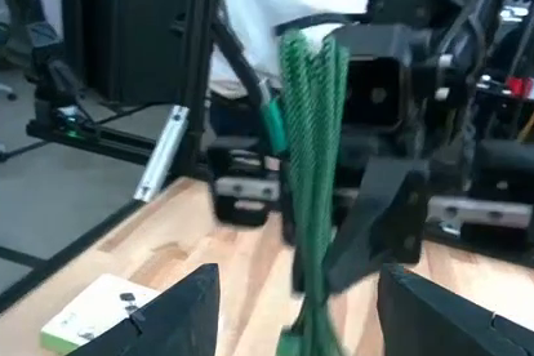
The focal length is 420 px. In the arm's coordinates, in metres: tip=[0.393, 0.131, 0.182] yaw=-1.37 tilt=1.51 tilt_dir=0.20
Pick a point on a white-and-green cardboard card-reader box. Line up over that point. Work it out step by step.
White-and-green cardboard card-reader box: at (112, 298)
Where the gripper would land: below the picture
Offset right in the picture ≈ -0.122 m
Offset up in the picture ≈ 0.200 m
Picture right, in the arm's axes = (cos(yaw), sin(yaw)) = (cos(-1.37), sin(-1.37)) = (0.199, -0.980)
Picture up, in the arm's axes = (-sin(yaw), cos(yaw)) = (0.980, 0.199)
Move = offset right · picture right + offset up · picture up = -0.122 · (0.199, -0.980) + 0.200 · (0.980, 0.199) = (0.172, 0.159) m
New position = tip + move = (0.393, 0.131) + (0.172, 0.159) = (0.565, 0.290) m
Length of the move = √(0.172² + 0.159²) = 0.234 m
Lined up before the move (within 0.02 m)? 0.234 ≥ 0.02, so no
